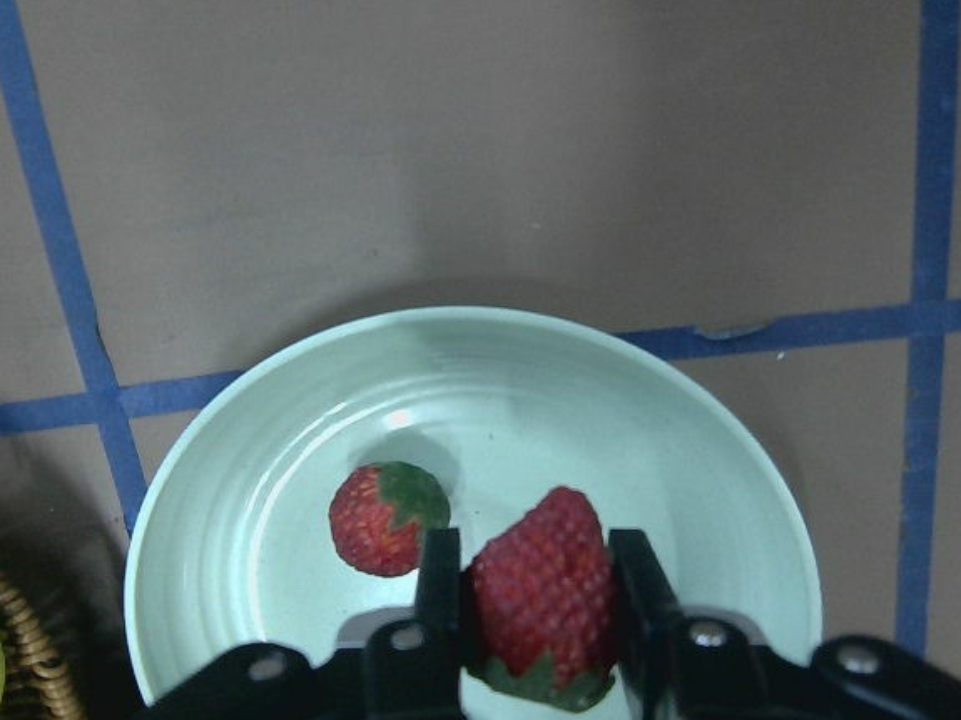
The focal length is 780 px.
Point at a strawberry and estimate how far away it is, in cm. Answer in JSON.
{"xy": [385, 507], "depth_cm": 20.3}
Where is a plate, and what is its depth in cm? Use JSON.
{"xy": [513, 405], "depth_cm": 21.8}
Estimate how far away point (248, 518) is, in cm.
22.8
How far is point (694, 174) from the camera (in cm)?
20.4
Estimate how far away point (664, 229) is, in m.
0.209
